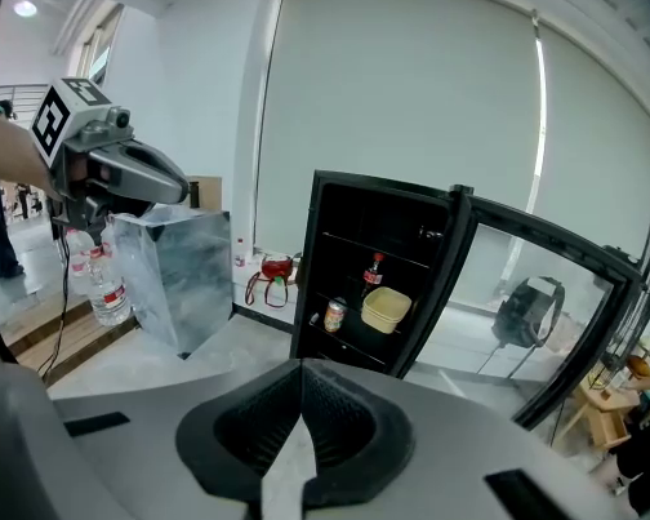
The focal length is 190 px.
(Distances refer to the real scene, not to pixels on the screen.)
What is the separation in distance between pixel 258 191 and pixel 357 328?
3.845 ft

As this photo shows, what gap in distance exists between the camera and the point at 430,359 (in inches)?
46.60

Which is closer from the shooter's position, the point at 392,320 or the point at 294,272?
the point at 392,320

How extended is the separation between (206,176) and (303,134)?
704 mm

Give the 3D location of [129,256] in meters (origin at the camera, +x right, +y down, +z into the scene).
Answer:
(-1.095, -0.032, 0.782)

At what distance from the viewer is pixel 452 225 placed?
356 mm

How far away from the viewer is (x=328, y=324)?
0.689 metres

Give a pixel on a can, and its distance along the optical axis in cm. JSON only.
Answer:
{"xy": [334, 316], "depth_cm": 66.5}

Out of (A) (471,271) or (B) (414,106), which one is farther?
(A) (471,271)

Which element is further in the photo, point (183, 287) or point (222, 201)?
point (222, 201)

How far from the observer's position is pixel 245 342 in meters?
1.223

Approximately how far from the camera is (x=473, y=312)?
122.2 cm

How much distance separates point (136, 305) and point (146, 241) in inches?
26.22

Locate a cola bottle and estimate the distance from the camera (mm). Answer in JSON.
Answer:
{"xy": [373, 272], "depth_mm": 641}

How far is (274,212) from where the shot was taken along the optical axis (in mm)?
1374

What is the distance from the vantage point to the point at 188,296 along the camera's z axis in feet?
3.051

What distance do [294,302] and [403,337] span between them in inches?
34.82

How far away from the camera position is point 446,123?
933mm

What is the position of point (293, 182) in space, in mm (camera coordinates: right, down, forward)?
(-208, -533, 1273)
